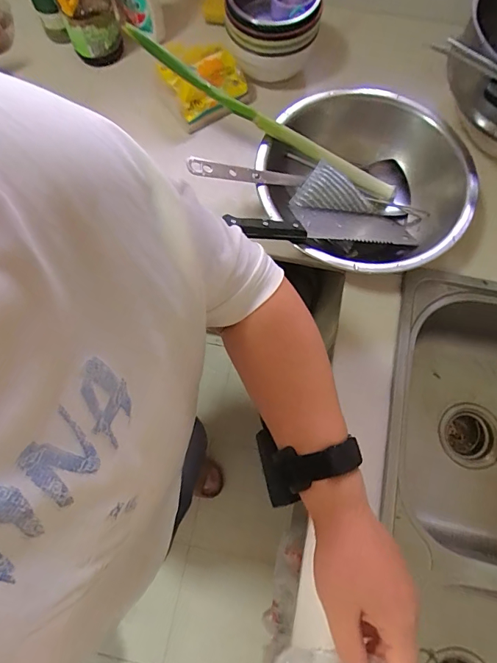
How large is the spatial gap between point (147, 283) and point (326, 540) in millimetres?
235

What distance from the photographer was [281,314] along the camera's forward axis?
12.86 inches

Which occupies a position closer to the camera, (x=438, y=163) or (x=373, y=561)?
(x=373, y=561)

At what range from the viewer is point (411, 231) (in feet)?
2.055

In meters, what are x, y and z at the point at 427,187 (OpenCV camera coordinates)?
(0.268, -0.216, 0.614)

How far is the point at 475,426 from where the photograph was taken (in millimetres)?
734

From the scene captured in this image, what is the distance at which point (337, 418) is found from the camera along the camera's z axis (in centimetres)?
32.8

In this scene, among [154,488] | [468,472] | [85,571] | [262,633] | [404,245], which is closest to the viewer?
[85,571]

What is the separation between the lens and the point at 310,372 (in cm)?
33.0

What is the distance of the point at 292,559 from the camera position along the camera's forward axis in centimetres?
76.8

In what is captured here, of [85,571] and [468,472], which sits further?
[468,472]

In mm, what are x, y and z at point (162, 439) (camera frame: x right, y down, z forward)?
(-59, 74, 282)

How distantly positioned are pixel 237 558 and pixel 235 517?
0.374 ft

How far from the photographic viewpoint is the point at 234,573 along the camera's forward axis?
1.196m

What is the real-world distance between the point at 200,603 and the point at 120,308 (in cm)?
124.6

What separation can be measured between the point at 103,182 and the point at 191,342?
114 mm

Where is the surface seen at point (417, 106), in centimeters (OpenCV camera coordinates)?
(24.7, -32.9, 60.2)

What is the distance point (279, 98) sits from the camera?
73.8cm

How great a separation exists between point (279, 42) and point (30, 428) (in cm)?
64.9

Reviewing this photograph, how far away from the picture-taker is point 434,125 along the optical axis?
60.1cm

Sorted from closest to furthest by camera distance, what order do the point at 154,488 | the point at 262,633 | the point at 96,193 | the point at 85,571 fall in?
1. the point at 96,193
2. the point at 85,571
3. the point at 154,488
4. the point at 262,633

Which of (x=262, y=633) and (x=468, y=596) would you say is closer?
(x=468, y=596)

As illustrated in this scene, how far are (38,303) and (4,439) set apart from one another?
6.7 centimetres
